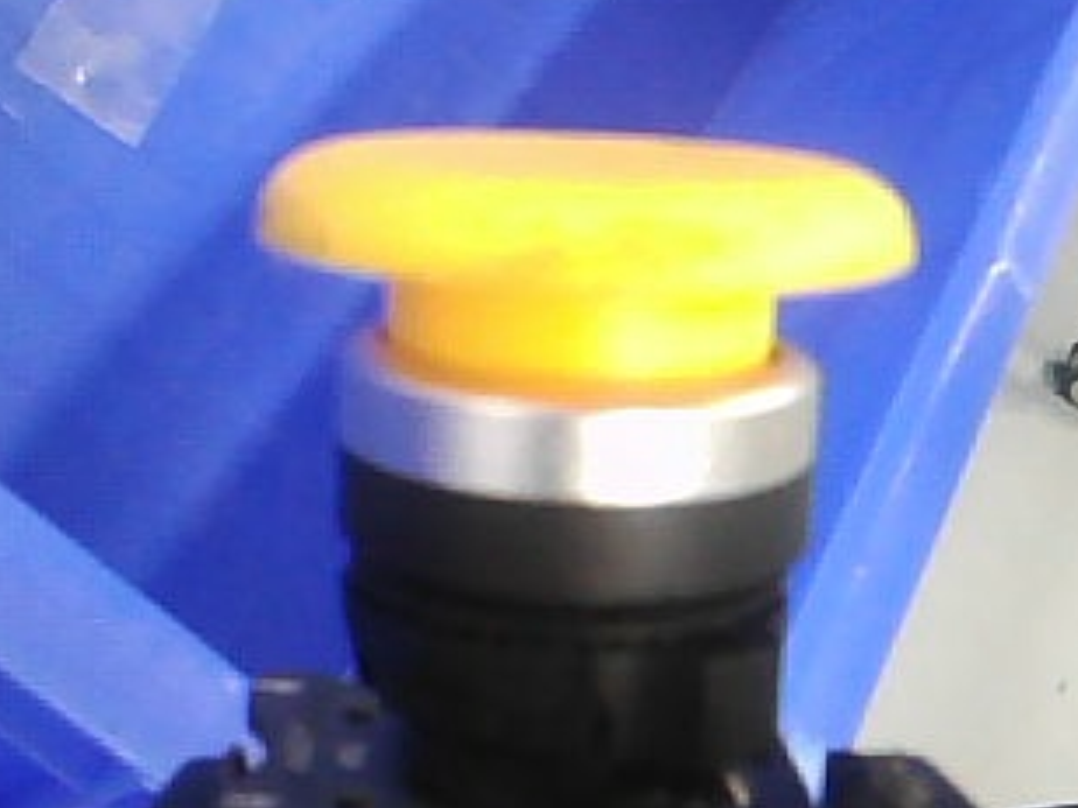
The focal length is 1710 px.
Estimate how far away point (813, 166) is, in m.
0.106
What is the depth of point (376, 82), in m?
0.426
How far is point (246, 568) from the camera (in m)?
0.363
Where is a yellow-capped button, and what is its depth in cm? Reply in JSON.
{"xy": [554, 264], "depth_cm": 9.7}
